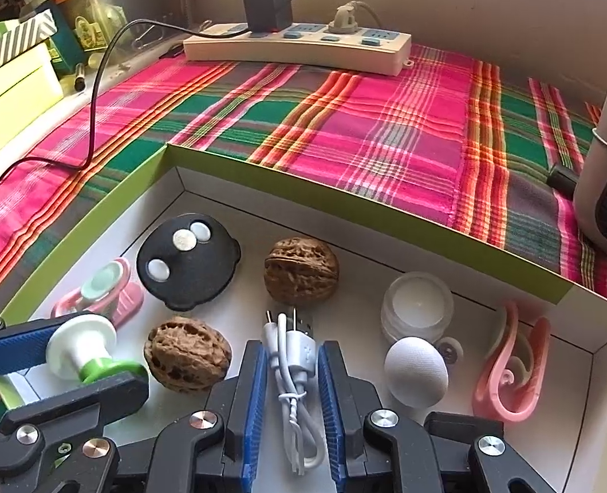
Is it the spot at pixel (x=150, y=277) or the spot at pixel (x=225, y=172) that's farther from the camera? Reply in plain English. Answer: Of the pair the spot at pixel (x=150, y=277) and the spot at pixel (x=225, y=172), the one farther out is the spot at pixel (x=225, y=172).
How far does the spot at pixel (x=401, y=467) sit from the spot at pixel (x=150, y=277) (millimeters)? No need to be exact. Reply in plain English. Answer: From the spot at pixel (x=150, y=277) to the spot at pixel (x=401, y=467) it is 118 mm.
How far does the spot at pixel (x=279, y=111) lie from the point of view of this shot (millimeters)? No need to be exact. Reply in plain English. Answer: The depth of the spot at pixel (x=279, y=111) is 254 mm.
